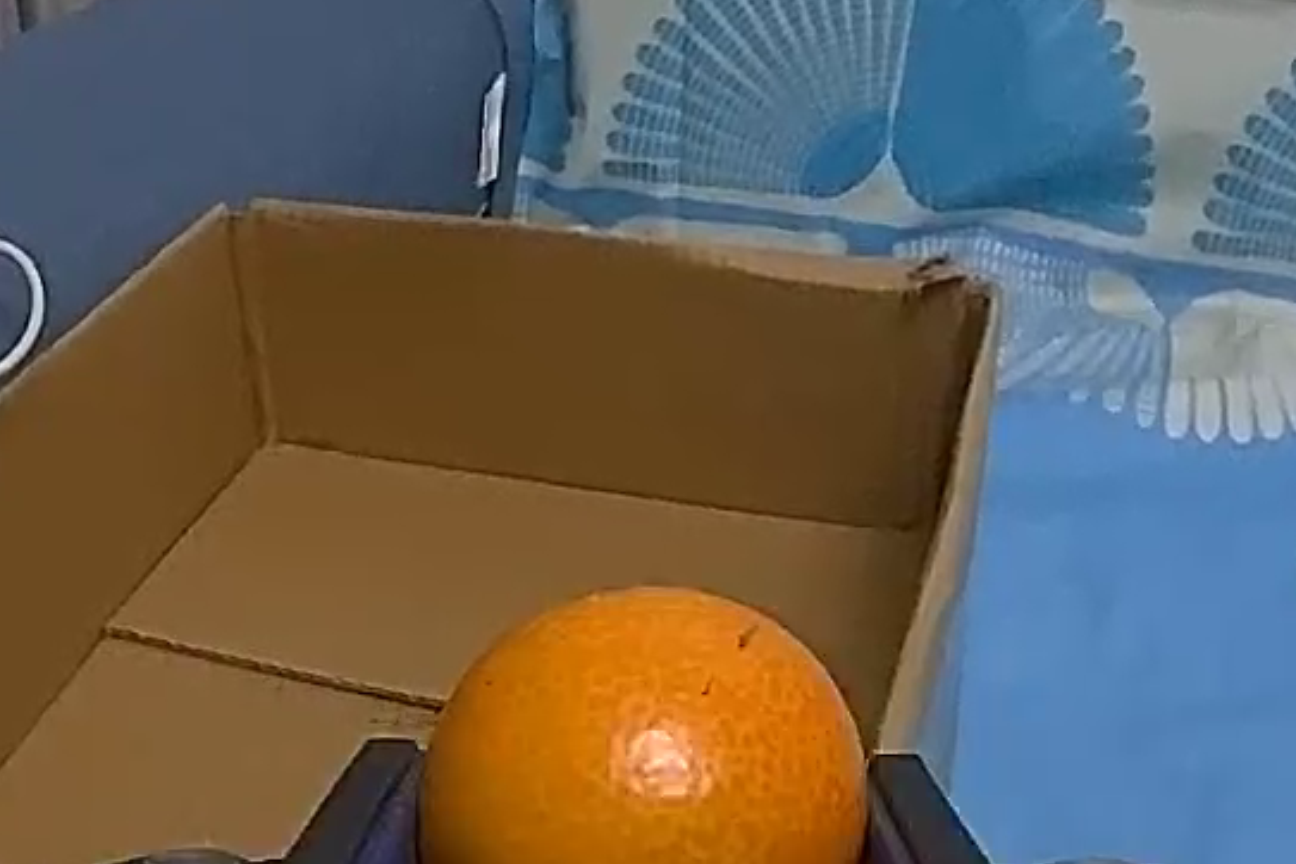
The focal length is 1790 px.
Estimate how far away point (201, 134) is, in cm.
69.2
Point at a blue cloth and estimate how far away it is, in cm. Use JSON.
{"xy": [325, 60], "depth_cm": 78.1}
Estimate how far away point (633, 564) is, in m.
0.621
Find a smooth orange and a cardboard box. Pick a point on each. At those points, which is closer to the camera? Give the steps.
Smooth orange: at (643, 772), depth ≈ 12.3 cm
Cardboard box: at (325, 447), depth ≈ 68.4 cm
Depths: 12.3 < 68.4
Closer to the camera: smooth orange
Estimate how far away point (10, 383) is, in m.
0.524
